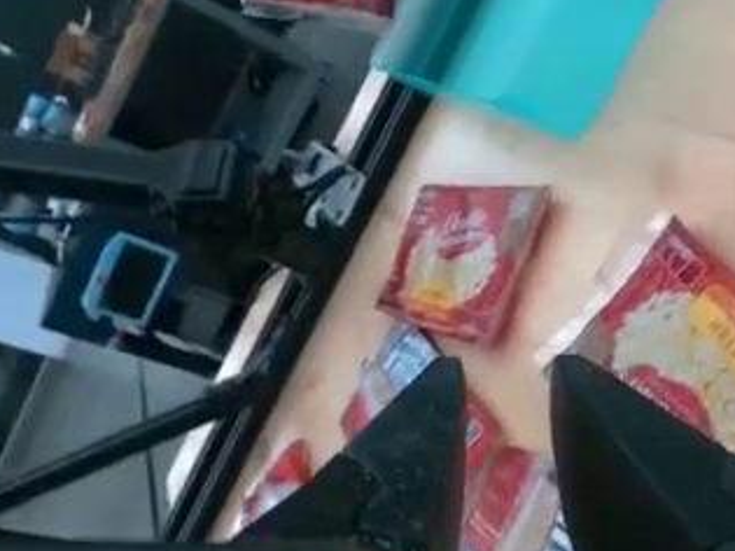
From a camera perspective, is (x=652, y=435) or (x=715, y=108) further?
(x=715, y=108)

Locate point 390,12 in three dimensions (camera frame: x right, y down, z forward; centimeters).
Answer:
(1.5, -15.9, 45.2)

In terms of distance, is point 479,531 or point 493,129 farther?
point 493,129

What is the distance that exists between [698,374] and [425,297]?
0.241 m

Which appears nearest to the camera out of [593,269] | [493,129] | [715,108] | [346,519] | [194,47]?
[346,519]

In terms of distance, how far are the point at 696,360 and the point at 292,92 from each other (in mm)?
2968

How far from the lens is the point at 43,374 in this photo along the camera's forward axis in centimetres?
501.5

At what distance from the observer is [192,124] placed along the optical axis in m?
3.323

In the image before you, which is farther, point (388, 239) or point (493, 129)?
point (388, 239)

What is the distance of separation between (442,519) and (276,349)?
0.643m

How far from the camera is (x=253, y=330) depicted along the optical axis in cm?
81.3

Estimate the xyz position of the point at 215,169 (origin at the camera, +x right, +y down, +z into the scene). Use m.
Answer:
(-0.125, -0.089, 0.637)

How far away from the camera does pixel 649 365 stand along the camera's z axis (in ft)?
1.094

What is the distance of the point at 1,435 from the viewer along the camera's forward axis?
16.298ft

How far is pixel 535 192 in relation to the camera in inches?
18.10

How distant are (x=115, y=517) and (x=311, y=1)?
3620mm

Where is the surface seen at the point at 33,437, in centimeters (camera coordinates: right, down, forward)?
(-211.3, 103.0, 500.0)

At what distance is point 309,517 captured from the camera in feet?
0.204

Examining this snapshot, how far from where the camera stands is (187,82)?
10.790 feet

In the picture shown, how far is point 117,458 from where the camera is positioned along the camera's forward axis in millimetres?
688

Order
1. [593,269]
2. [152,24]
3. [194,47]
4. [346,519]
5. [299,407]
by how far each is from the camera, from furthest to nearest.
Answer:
[194,47], [152,24], [299,407], [593,269], [346,519]

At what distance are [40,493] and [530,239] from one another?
19.10 inches

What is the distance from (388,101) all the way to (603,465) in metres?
0.656
